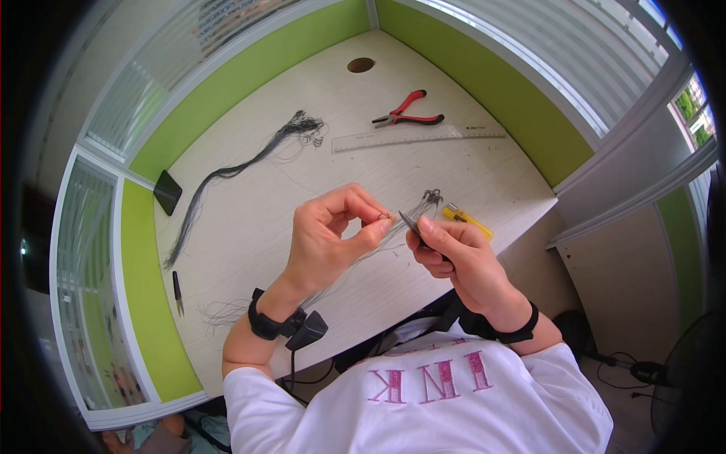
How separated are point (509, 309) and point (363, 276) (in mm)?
199

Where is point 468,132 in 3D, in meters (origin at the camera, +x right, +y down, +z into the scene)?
(0.162, -0.154, 0.352)

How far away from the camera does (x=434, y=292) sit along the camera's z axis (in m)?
0.31

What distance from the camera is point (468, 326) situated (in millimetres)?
277

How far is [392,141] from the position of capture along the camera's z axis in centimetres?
36.9

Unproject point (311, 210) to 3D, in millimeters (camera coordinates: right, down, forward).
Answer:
(-52, -11, 190)

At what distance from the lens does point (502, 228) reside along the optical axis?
309 millimetres

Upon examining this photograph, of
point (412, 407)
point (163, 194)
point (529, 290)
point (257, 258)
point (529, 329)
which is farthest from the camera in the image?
point (529, 290)

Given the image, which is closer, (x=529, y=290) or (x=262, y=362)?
(x=262, y=362)

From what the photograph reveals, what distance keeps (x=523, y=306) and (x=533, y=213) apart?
6.89 inches

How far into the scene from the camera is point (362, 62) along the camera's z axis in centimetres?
44.4

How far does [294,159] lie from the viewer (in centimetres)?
38.6

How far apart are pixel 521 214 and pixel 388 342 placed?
1.102ft

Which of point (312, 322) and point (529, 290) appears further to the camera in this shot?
point (529, 290)

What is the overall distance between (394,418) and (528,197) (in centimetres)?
35.7

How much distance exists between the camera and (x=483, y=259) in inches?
7.38

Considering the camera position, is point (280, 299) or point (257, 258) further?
point (257, 258)

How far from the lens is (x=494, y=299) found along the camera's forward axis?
191 millimetres

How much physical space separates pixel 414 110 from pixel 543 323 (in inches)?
15.85

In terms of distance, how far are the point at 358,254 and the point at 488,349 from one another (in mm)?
190

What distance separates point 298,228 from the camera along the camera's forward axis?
0.629 ft

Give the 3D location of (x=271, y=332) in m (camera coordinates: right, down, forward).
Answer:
(-0.120, 0.128, 0.232)

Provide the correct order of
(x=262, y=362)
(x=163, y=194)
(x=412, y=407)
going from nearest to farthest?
(x=412, y=407), (x=262, y=362), (x=163, y=194)
